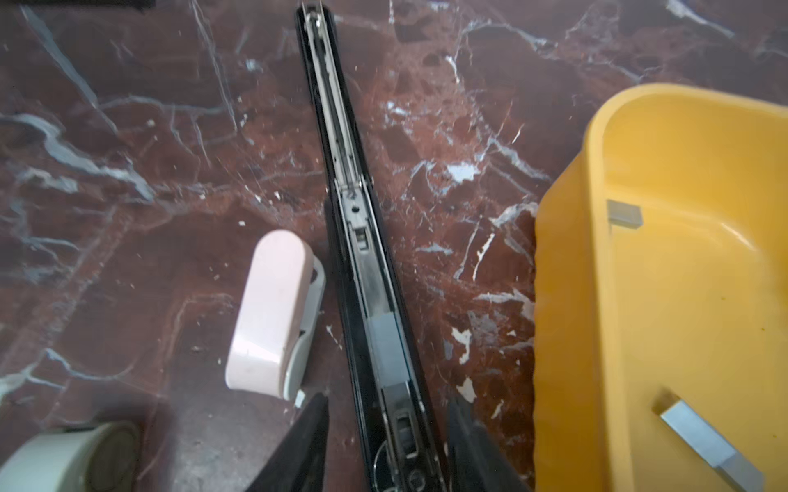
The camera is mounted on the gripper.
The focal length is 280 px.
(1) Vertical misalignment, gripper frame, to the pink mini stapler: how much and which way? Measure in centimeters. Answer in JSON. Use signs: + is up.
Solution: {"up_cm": 1.5}
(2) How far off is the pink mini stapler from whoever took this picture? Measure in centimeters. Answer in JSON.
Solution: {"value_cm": 11.4}
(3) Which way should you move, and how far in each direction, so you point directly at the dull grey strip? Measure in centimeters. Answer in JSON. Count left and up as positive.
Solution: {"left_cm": -0.2, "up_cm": 0.2}
